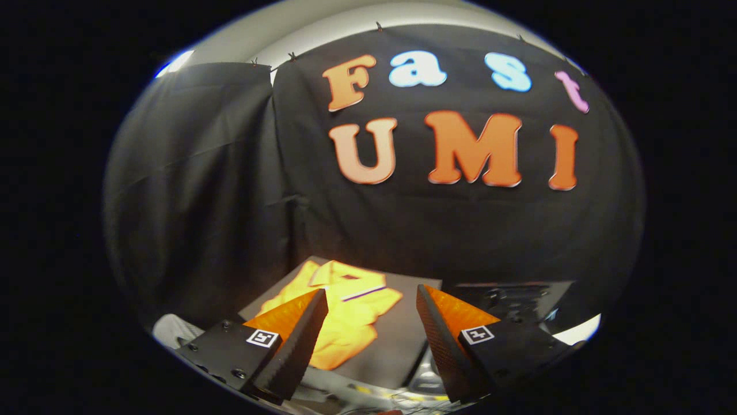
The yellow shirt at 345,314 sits 337 millimeters from the camera.
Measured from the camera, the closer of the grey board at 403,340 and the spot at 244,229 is the grey board at 403,340.
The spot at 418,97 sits 655 millimeters from the camera.
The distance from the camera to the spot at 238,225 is 748 millimeters.
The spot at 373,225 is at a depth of 980 millimeters.
